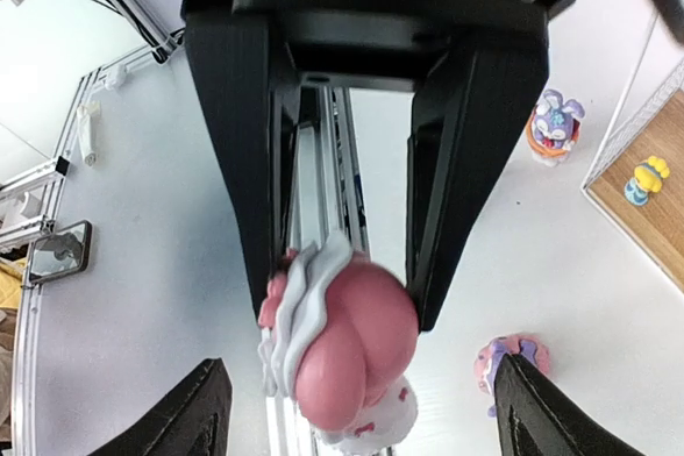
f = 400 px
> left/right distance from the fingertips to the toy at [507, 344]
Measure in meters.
Right by 0.117 meters
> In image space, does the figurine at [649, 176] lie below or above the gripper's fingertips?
Above
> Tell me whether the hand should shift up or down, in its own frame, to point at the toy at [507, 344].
Down
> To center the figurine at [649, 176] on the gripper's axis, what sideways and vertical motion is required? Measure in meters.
Right by 0.246 meters / down by 0.035 meters
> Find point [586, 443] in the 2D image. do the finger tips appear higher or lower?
Higher
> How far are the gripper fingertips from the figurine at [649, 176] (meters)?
0.312 meters
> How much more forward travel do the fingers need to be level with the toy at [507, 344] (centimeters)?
13.6 centimeters
